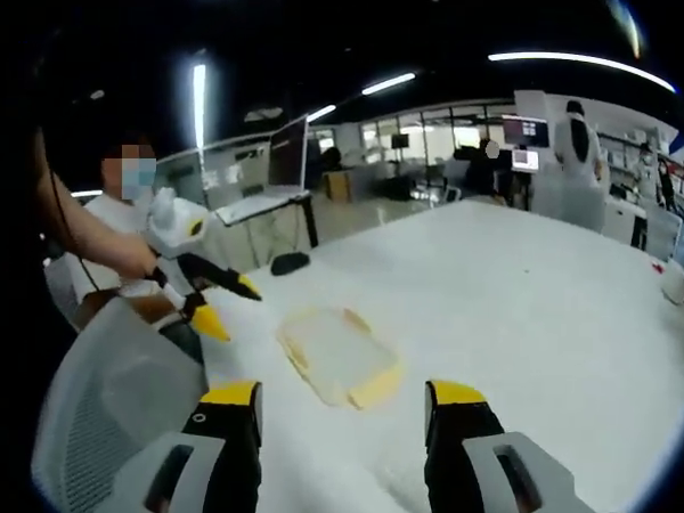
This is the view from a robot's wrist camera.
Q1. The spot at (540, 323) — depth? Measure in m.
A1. 0.271 m

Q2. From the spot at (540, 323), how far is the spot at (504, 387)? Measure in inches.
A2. 5.9 in

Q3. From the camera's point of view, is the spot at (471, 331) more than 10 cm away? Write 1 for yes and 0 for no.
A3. 1

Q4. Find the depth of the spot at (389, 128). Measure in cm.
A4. 448.4 cm

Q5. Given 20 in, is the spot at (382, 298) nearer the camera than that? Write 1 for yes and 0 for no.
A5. 1

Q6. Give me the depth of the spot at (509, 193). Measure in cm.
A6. 290.7 cm

